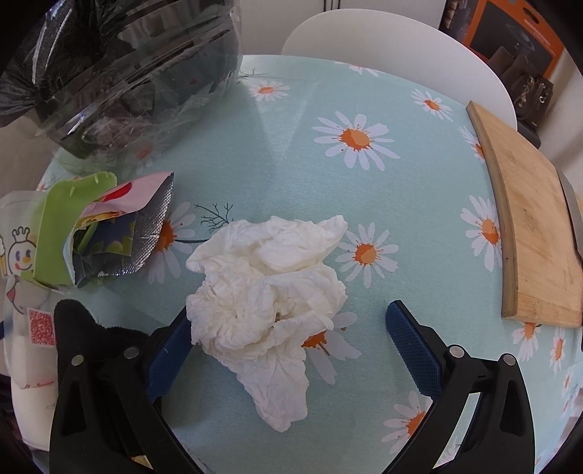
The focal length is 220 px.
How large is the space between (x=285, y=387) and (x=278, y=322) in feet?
0.105

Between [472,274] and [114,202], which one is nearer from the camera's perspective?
[114,202]

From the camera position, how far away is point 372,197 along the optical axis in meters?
0.135

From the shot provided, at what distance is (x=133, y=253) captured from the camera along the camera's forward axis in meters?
0.108

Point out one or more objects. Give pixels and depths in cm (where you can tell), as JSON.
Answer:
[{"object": "crumpled white tissue", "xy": [270, 292], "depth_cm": 8.6}, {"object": "black trash bag", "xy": [120, 69]}, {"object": "wooden cutting board", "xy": [528, 237]}, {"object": "white chair", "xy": [401, 47]}]

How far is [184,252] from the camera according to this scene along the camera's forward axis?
126mm

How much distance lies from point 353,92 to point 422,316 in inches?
7.97

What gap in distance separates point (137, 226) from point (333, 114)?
16.9cm

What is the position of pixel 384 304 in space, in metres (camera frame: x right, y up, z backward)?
(0.052, -0.034, -0.113)

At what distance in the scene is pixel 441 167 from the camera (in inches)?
5.69

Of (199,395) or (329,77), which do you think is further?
(329,77)

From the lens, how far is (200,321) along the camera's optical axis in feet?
0.284

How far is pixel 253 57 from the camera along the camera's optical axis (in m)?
0.214

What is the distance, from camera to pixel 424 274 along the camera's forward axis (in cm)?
11.7

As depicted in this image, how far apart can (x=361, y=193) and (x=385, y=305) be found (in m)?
0.070

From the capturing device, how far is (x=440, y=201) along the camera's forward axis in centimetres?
13.4

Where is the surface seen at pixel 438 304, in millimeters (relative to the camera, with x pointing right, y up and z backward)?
(89, -37, -110)

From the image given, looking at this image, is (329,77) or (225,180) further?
(329,77)
